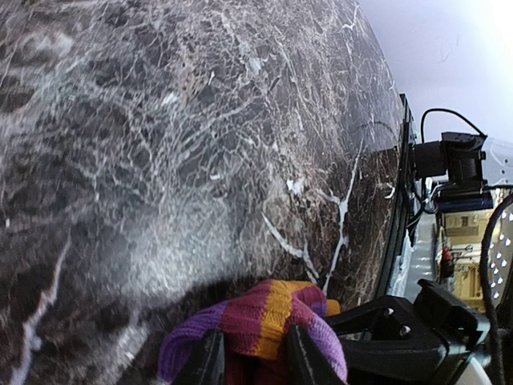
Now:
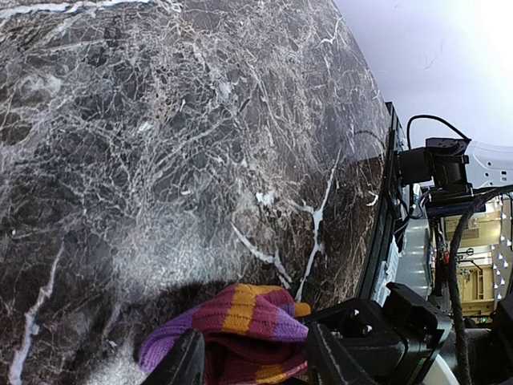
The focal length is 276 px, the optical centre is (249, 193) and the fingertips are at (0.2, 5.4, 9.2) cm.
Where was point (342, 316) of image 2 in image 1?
[375, 315]
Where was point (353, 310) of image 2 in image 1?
[386, 309]
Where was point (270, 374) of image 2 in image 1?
out of view
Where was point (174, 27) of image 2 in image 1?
out of view
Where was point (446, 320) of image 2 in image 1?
[485, 321]
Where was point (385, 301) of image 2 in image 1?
[417, 299]
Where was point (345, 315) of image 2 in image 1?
[378, 314]
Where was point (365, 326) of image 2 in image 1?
[403, 327]
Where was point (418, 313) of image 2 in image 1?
[456, 313]
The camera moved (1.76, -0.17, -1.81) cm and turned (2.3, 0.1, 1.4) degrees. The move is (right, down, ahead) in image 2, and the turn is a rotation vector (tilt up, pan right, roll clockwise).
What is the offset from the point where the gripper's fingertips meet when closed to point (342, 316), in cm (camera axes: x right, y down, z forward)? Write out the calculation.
Same point in image 1: (375, 315)
Lens distortion: too large to triangulate
Depth by eye ≈ 15.5 cm
Right of the camera ≈ 5.9 cm
Down from the camera ≈ 7.7 cm
From the fingertips = (right, down, depth) − fingertips = (5.9, 7.7, 15.5) − (0.2, 5.4, 9.2) = (5.7, 2.3, 6.3) cm
Between the fingers? no
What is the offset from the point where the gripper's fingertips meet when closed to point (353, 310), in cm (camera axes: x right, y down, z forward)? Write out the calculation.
Same point in image 1: (386, 309)
Lens distortion: too large to triangulate
Depth by eye ≈ 15.3 cm
Right of the camera ≈ 6.4 cm
Down from the camera ≈ 7.3 cm
From the fingertips = (right, down, depth) − fingertips = (6.4, 7.3, 15.3) − (0.2, 5.4, 9.2) = (6.2, 1.9, 6.1) cm
Between the fingers? no
